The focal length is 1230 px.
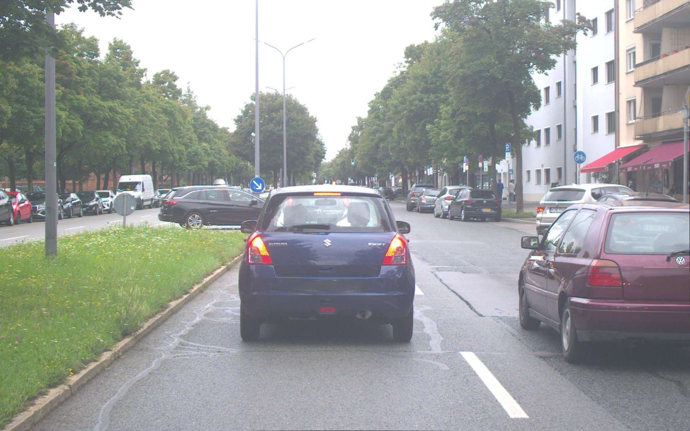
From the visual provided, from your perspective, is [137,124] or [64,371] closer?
[64,371]

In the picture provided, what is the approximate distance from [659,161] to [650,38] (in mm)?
11467

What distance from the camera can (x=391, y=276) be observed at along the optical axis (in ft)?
36.9

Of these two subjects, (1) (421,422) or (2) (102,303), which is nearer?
(1) (421,422)

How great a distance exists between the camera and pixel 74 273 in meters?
17.4

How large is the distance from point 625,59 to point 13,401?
214 ft

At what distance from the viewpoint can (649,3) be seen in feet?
209

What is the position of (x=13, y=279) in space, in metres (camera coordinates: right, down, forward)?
(-4.34, 0.90, 16.26)

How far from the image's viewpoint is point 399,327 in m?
11.5

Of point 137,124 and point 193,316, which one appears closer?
point 193,316

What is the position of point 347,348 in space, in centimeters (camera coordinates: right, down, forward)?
(5, 127, 1142)

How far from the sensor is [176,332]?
12.8 m

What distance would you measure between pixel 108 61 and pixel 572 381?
71.9m

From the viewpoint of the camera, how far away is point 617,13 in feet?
232

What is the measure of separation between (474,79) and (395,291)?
44.0 meters

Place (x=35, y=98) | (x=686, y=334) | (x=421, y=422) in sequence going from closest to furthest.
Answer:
1. (x=421, y=422)
2. (x=686, y=334)
3. (x=35, y=98)

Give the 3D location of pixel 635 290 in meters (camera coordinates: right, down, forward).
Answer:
(2.24, 0.60, 9.42)

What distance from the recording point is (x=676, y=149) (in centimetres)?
5572

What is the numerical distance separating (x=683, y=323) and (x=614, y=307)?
0.52m

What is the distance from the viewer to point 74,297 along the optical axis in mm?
13860

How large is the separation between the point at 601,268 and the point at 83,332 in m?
4.29

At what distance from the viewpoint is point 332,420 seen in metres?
7.99

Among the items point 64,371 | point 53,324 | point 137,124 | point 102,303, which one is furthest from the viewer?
point 137,124
